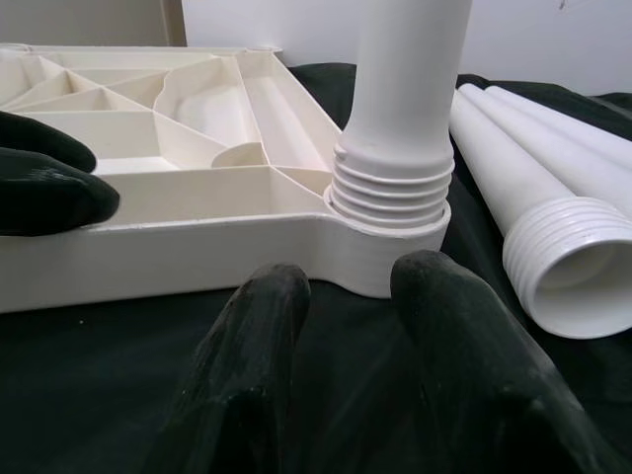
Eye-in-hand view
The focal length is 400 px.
What is the distance between the camera and pixel (112, 259)? Measure in cm.
Answer: I'd estimate 14.5 centimeters.
Could you estimate how far pixel (10, 363) is from the camera? Measure in cm.
Answer: Depth: 13.2 centimeters.
hey which is further back, pixel (446, 44) or pixel (30, 74)
Answer: Pixel (30, 74) lies farther out.
How far does the camera sit from pixel (472, 164)? Measure in cm.
Answer: Estimated at 25.9 centimeters.
Range to pixel (542, 173)? Measure in cm.
Answer: I'd say 20.9 centimeters.
How far is pixel (46, 211) from where the picture was taken? Measure in cm.
Answer: Roughly 12.3 centimeters from the viewpoint.
How far would I have to move to get from pixel (446, 44) to pixel (46, 211) in a straight line? Measure in cm.
Answer: Around 13.4 centimeters, point to point.
